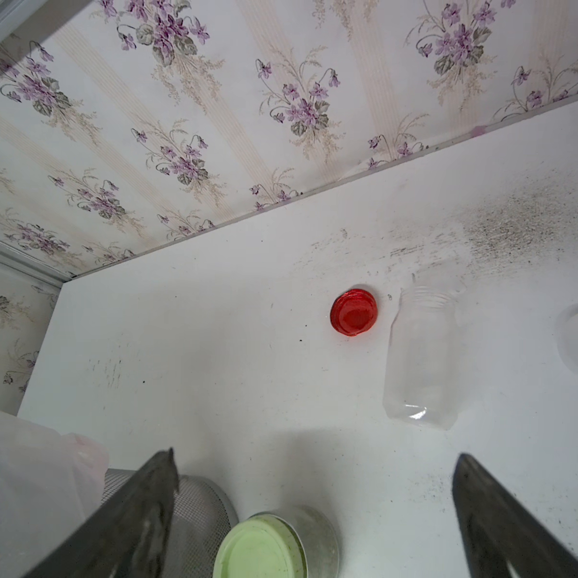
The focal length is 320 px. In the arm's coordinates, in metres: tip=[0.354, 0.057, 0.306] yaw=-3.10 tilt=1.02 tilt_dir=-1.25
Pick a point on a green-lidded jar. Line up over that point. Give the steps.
Green-lidded jar: at (269, 545)
Going straight down, the gripper lands at: (433, 476)
Offset right in the image ≈ -0.129 m
Offset up in the image ≈ -0.051 m
Image right, in the arm's axes = (cos(yaw), sin(yaw)) = (cos(-3.10), sin(-3.10)) = (-0.999, -0.042)
Image up, in the arm's axes = (-sin(yaw), cos(yaw)) = (0.042, -0.999)
Move = offset right × image right + offset up × image up = -0.129 × (-0.999, -0.042) + (-0.051) × (0.042, -0.999) = (0.127, 0.056) m
Target = tip + move = (0.354, 0.057) + (0.127, 0.056) = (0.481, 0.113) m
Distance to move = √(0.127² + 0.056²) = 0.139 m
Lined up already (within 0.02 m)? 0.139 ≥ 0.02, so no
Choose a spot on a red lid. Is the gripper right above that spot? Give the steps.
Red lid: at (354, 312)
Going straight down, the gripper lands at: (433, 476)
Offset right in the image ≈ -0.071 m
Offset up in the image ≈ 0.184 m
Image right, in the arm's axes = (cos(yaw), sin(yaw)) = (cos(-3.10), sin(-3.10)) = (-0.999, -0.042)
Image up, in the arm's axes = (-sin(yaw), cos(yaw)) = (0.042, -0.999)
Move = offset right × image right + offset up × image up = -0.071 × (-0.999, -0.042) + 0.184 × (0.042, -0.999) = (0.079, -0.181) m
Target = tip + move = (0.354, 0.057) + (0.079, -0.181) = (0.433, -0.124) m
Distance to move = √(0.079² + (-0.181)²) = 0.197 m
Lined up (within 0.02 m)? 0.197 ≥ 0.02, so no
